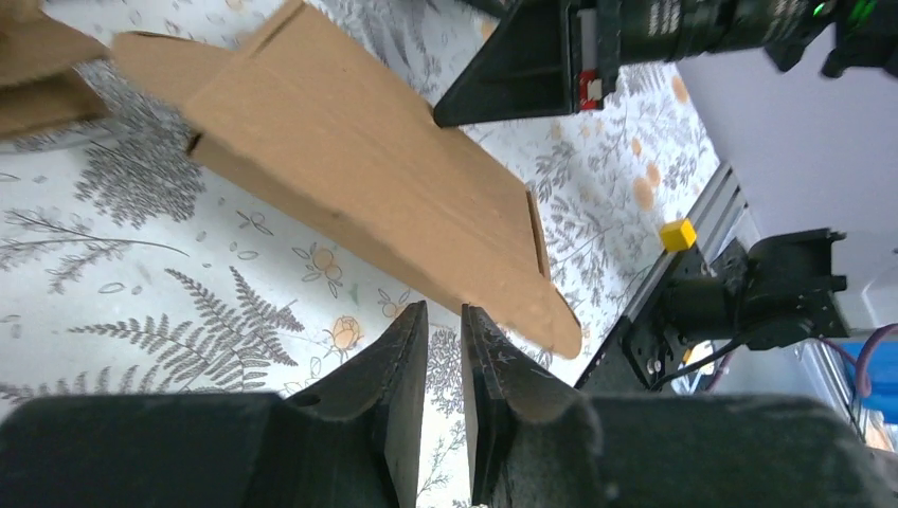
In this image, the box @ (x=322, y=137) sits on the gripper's left.
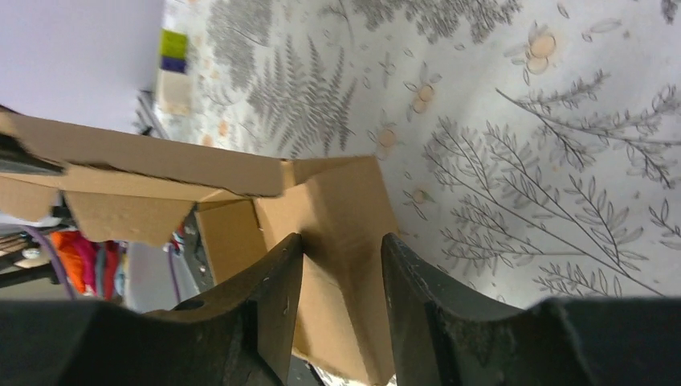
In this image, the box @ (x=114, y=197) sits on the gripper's left.
